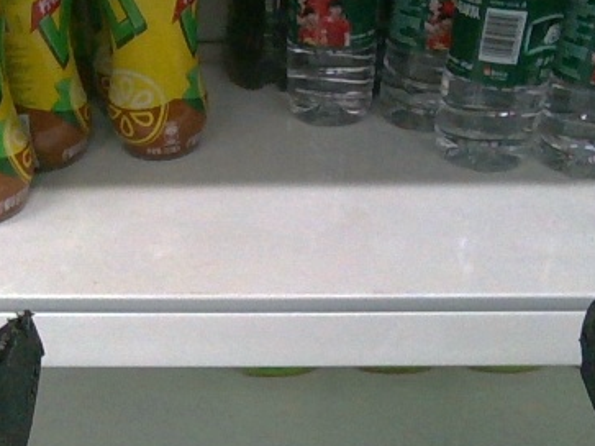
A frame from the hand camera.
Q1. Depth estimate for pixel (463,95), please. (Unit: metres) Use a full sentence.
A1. Pixel (463,95) appears at a camera distance of 0.419 m.

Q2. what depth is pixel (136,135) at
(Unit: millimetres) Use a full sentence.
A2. The camera is separated from pixel (136,135) by 420 mm.

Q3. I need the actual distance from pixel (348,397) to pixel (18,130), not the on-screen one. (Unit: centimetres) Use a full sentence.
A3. The straight-line distance between pixel (348,397) and pixel (18,130) is 38.1 cm.

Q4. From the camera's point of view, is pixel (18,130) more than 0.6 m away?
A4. nope

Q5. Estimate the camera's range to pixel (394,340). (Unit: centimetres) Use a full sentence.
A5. Measured from the camera, pixel (394,340) is 33.1 cm away.

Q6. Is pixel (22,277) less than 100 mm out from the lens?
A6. nope

